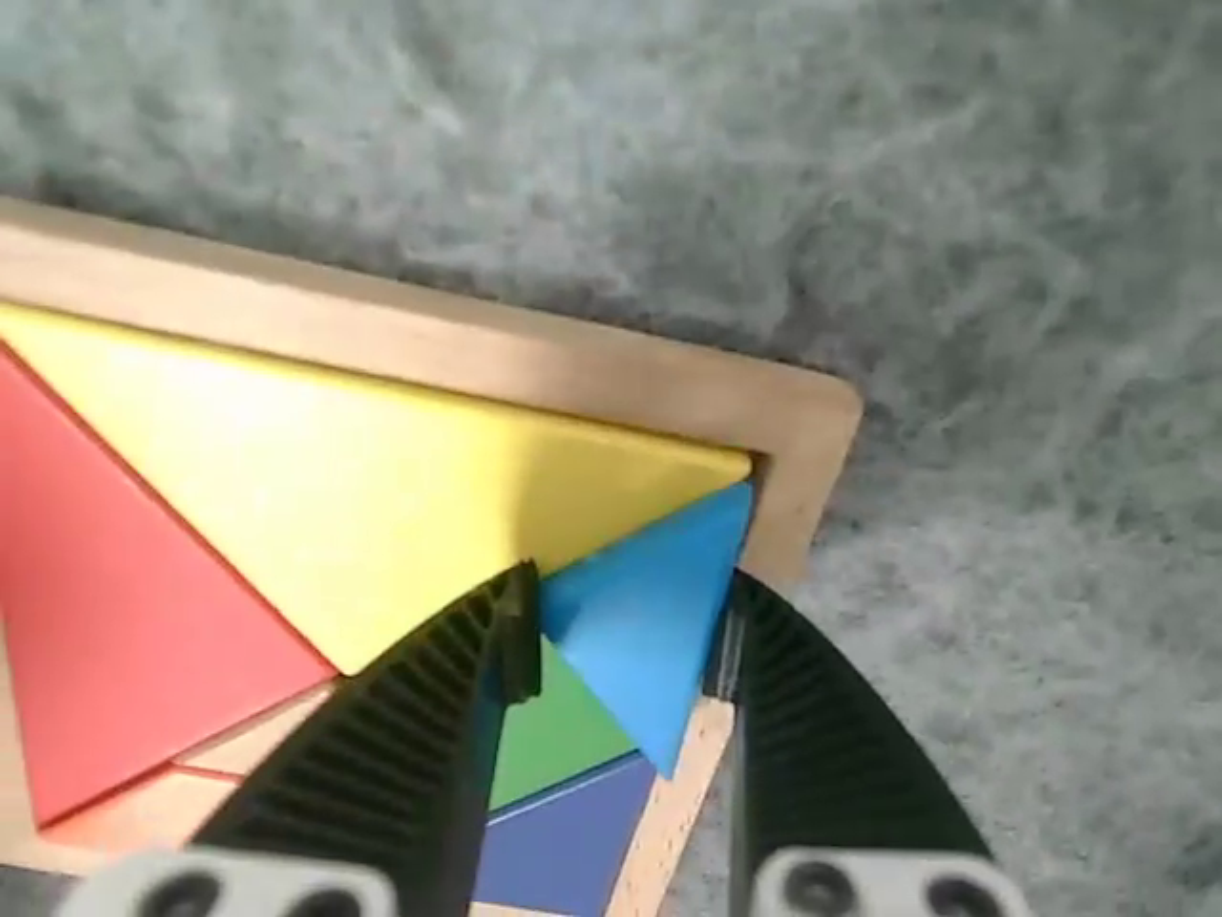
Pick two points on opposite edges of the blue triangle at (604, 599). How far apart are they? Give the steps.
Physical size ≈ 2.5 cm
Opposite edges: (543, 582), (714, 631)
Size in pixels = √((714 - 543)² + (631 - 582)²) = 178 px
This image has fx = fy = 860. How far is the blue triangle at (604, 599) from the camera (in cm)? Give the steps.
Depth = focal length · physical size / size in pixels = 860 · 2.5 / 178 = 12.1 cm
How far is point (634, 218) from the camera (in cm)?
11.1
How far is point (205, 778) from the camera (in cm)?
14.7
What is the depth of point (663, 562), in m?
0.117
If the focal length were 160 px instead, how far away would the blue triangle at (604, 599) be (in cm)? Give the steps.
Depth = focal length · physical size / size in pixels = 160 · 2.5 / 178 = 2.2 cm
